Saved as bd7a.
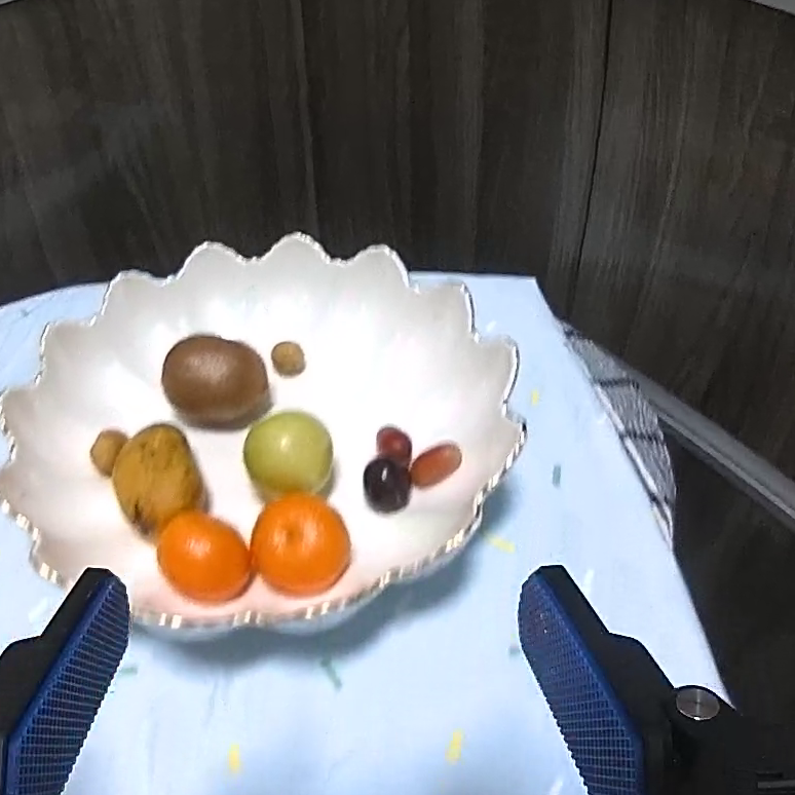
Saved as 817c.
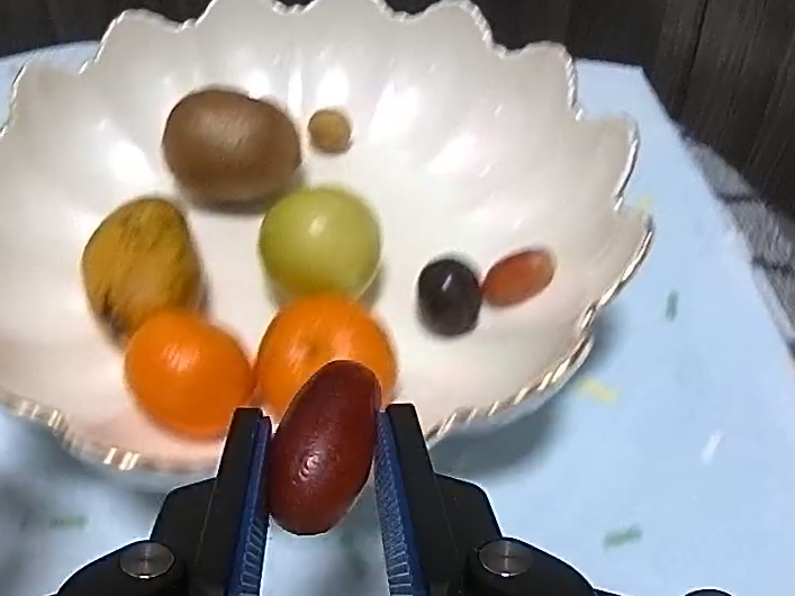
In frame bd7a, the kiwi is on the left.
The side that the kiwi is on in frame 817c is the left.
